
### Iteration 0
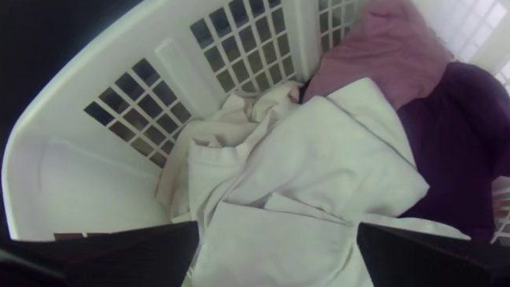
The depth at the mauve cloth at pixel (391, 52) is 323 mm.
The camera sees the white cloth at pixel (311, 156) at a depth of 301 mm.
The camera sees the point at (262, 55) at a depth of 313 mm.
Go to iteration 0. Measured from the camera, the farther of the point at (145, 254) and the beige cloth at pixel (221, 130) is the beige cloth at pixel (221, 130).

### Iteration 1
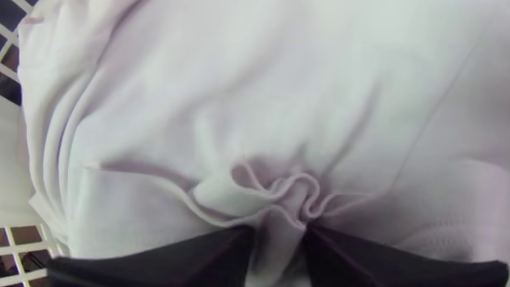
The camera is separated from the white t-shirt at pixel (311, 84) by 90 mm.
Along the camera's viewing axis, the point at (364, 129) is 84 mm out.
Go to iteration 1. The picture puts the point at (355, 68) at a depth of 85 mm.
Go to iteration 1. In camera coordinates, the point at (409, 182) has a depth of 80 mm.
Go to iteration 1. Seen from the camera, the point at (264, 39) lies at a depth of 91 mm.
